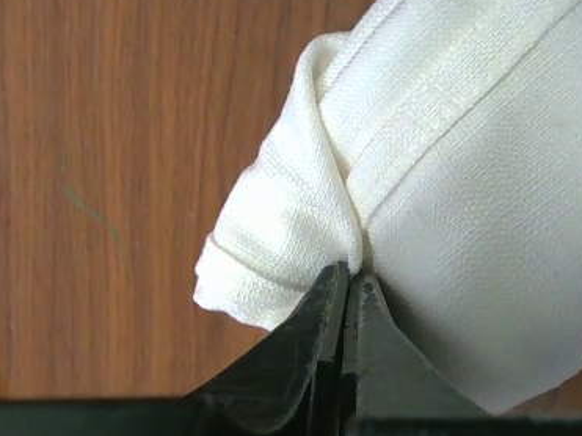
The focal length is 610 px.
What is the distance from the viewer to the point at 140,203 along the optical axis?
204 millimetres

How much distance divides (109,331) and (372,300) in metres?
0.142

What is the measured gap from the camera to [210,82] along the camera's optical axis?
173 mm

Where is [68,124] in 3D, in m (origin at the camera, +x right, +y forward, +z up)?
(-0.073, 0.215, 0.031)

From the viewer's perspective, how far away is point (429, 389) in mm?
78

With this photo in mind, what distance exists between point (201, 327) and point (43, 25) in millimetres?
111

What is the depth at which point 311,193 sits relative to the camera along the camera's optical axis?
0.138 m

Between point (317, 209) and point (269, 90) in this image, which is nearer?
point (317, 209)

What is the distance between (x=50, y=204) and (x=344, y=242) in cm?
13.9

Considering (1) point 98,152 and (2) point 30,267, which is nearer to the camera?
(1) point 98,152

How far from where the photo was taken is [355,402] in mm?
74

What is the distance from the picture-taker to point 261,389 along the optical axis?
8.1 cm

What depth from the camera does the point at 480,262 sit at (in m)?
0.119

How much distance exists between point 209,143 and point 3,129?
0.100 m

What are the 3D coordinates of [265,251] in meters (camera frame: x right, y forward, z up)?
(-0.005, 0.145, -0.008)

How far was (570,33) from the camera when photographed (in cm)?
10.2

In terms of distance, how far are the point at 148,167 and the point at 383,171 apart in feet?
0.309

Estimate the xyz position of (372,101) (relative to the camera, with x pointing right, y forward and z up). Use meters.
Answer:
(0.018, 0.129, 0.025)

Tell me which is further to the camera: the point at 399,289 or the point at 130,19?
the point at 130,19

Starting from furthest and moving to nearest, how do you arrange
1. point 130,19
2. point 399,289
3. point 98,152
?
point 98,152, point 130,19, point 399,289

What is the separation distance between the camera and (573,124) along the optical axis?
0.105 m

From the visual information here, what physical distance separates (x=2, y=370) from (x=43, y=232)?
0.084 m

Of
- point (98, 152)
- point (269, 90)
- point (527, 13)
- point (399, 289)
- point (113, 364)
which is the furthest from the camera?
point (113, 364)
